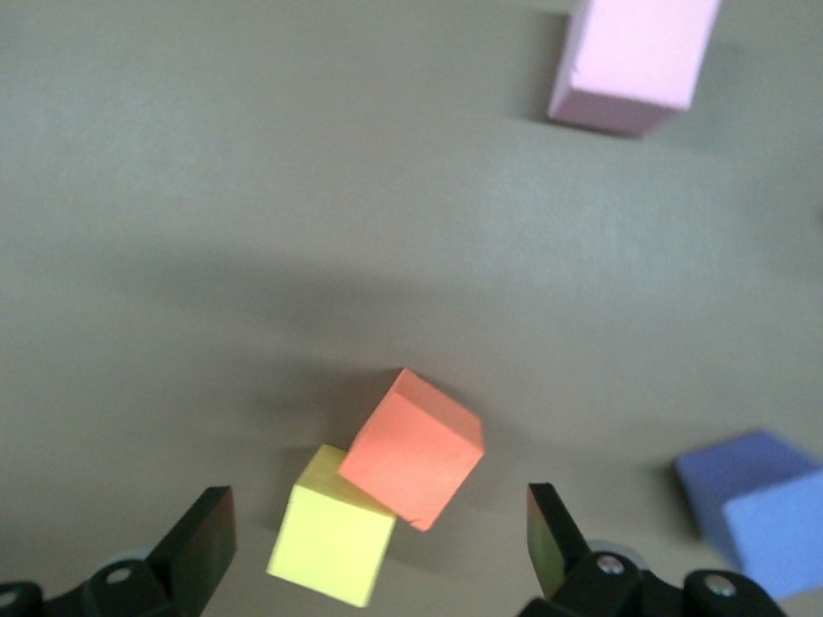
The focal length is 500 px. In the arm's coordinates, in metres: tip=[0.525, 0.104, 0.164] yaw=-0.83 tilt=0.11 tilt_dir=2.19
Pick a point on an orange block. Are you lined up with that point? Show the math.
Orange block: pixel (413, 447)
Going straight down, the gripper lands at: (416, 392)
Offset right in the picture: about -0.001 m
Offset up in the picture: about -0.028 m
Picture right, in the arm's axes = (cos(yaw), sin(yaw)) = (cos(-0.83), sin(-0.83)) = (0.675, -0.738)
Picture up, in the arm's axes = (-sin(yaw), cos(yaw)) = (0.738, 0.675)
Move = offset right * picture right + offset up * picture up = -0.001 * (0.675, -0.738) + (-0.028) * (0.738, 0.675) = (-0.021, -0.018) m
Target = tip + move = (0.525, 0.104) + (-0.021, -0.018) = (0.504, 0.086) m
Distance to move = sqrt((-0.021)^2 + (-0.018)^2) = 0.028 m
Lined up (within 0.02 m)? 0.028 >= 0.02, so no
